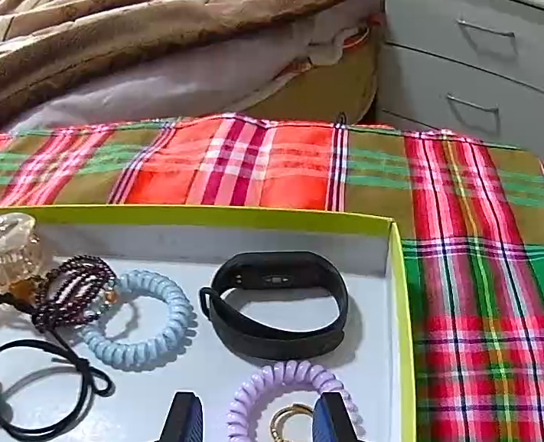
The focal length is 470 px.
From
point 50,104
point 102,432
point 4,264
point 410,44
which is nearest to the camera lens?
point 102,432

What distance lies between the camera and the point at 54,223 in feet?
0.822

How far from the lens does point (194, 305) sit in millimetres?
225

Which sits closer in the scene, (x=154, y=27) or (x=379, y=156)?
(x=379, y=156)

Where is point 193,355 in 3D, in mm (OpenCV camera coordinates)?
(-35, 59, 201)

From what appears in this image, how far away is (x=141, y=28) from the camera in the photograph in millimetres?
608

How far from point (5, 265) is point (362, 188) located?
214 mm

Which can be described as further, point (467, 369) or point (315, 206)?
point (315, 206)

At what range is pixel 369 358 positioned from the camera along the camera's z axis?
19.6 cm

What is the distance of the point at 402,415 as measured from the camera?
5.85 inches

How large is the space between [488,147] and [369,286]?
7.38 inches

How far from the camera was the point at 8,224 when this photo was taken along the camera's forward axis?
0.242m

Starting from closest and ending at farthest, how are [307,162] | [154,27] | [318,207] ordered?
[318,207] < [307,162] < [154,27]

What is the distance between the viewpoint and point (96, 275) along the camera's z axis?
234 millimetres

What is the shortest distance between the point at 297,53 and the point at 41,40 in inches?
15.36

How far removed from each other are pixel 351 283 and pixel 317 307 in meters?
0.023

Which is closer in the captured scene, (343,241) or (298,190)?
(343,241)

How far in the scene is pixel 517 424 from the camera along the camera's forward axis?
165 mm

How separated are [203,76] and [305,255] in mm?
461

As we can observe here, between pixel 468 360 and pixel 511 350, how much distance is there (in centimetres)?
2.3

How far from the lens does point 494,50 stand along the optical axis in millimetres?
698

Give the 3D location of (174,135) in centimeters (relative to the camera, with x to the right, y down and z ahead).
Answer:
(-7.3, -6.7, 35.2)

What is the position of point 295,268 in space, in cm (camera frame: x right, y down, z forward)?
(1.1, 2.2, 22.2)
